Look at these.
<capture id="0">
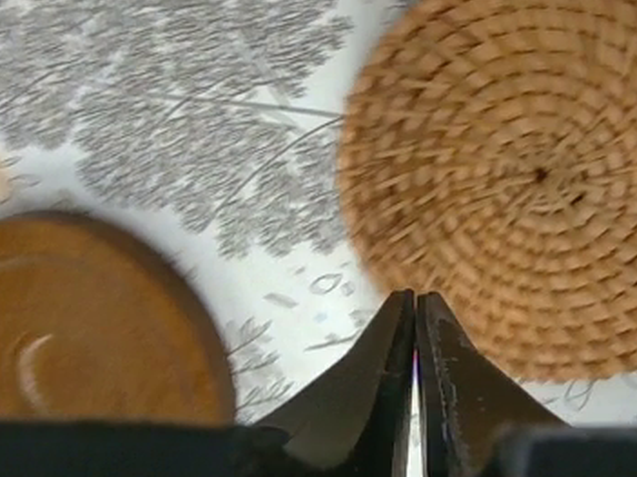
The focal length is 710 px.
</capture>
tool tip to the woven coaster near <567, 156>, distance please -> approx. 5.3 centimeters
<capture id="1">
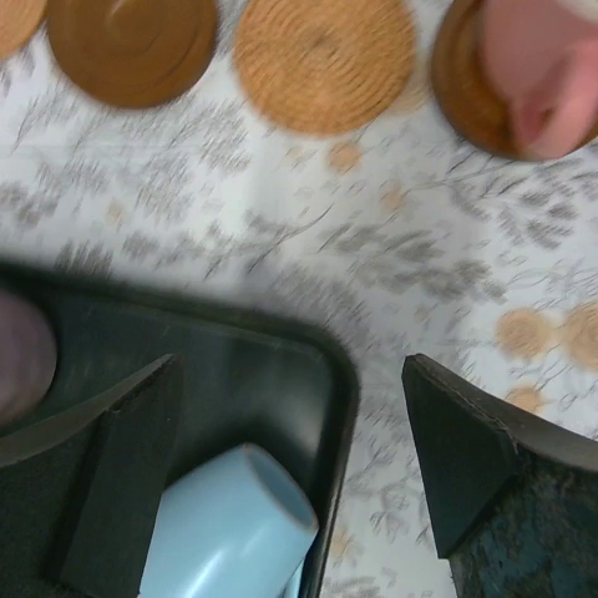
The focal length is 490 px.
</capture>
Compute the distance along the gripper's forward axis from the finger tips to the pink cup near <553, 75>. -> approx. 12.6 centimeters
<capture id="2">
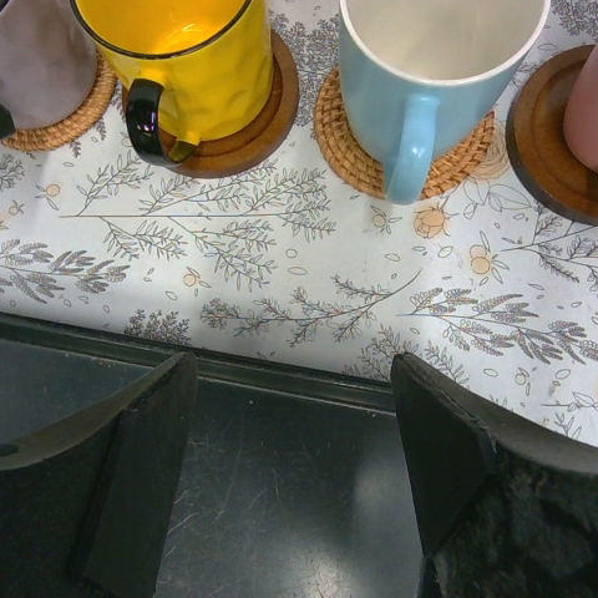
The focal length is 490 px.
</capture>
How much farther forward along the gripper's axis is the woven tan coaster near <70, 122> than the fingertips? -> approx. 20.1 centimeters
